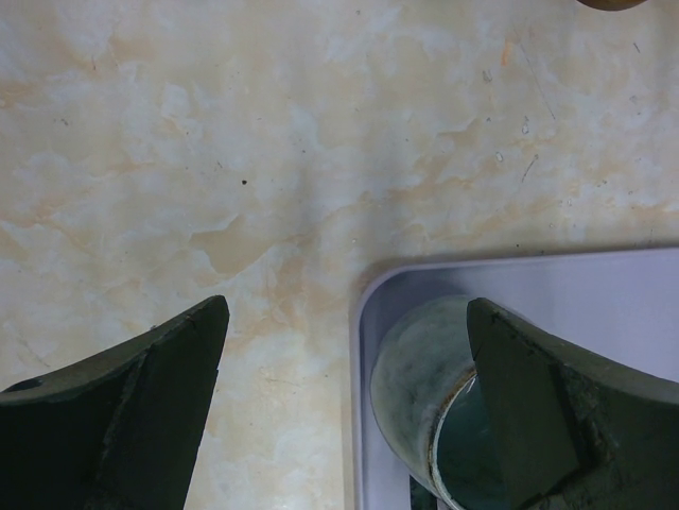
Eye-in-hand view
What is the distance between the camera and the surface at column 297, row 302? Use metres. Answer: 0.236 metres
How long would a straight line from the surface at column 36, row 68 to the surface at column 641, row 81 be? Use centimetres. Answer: 34.4 centimetres
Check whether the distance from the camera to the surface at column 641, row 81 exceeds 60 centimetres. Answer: no
